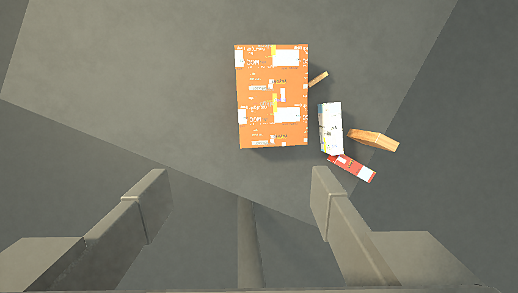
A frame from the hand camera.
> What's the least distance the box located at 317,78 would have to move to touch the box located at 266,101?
19 mm
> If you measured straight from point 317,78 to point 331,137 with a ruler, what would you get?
138 mm
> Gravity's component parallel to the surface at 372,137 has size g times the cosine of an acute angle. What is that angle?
0°
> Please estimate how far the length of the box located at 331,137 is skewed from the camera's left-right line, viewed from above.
82°
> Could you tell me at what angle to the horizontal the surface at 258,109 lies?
0°
